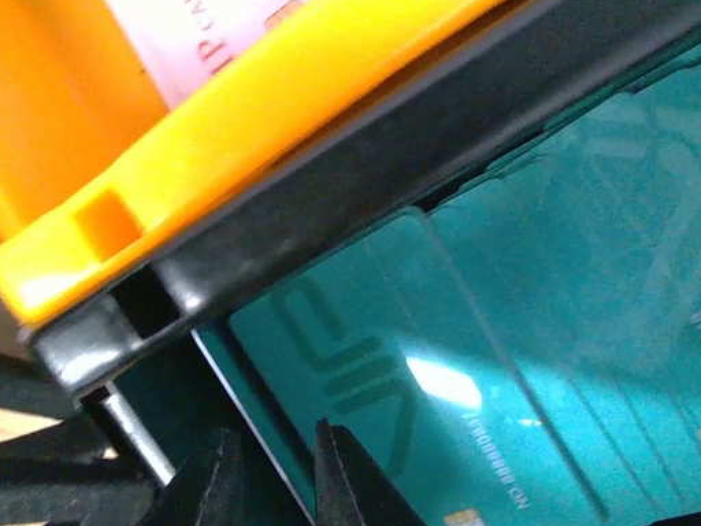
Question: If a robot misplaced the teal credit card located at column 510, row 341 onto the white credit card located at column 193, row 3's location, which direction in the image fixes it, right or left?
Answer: Right.

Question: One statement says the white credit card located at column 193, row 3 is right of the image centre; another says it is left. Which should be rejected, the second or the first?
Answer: The first.

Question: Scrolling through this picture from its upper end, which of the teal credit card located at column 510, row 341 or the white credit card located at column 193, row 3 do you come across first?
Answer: The white credit card.

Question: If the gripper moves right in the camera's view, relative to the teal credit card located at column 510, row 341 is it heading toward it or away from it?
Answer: Toward it.

